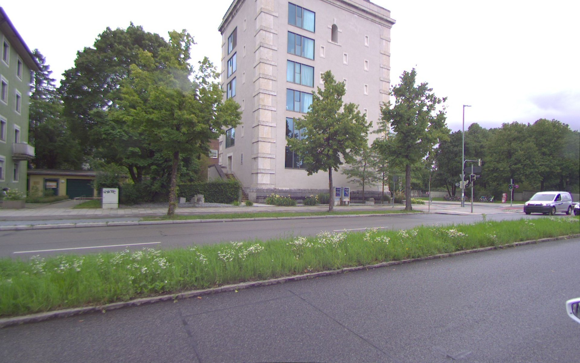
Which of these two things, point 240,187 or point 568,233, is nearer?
point 568,233

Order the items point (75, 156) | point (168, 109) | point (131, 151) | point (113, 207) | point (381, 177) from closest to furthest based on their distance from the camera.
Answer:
point (168, 109) < point (113, 207) < point (131, 151) < point (381, 177) < point (75, 156)

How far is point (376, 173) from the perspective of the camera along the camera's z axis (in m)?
36.4

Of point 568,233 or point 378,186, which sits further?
point 378,186

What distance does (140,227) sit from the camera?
11.4 metres

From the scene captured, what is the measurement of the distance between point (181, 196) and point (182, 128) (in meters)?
10.6

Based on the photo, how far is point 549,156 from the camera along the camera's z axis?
2033 inches

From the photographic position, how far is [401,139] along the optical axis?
77.5ft

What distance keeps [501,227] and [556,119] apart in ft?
205

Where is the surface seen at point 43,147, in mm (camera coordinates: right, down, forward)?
(-30287, -4278, 36247)

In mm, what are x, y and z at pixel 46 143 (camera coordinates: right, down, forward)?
(-27790, -4374, 33622)

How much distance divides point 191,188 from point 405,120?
17.5m

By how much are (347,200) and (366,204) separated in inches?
75.1

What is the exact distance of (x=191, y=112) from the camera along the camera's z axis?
12713 mm

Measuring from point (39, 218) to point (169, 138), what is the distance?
20.3 feet

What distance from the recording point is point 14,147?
25.1 metres

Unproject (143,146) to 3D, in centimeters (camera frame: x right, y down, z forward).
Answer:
(-1002, -237, 2004)

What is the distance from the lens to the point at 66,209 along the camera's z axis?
15820 mm

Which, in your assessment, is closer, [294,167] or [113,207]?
[113,207]

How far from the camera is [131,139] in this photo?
19936 mm

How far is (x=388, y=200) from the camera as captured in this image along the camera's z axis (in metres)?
33.9

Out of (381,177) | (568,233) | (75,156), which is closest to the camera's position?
(568,233)

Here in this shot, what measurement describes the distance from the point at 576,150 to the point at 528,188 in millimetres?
9820
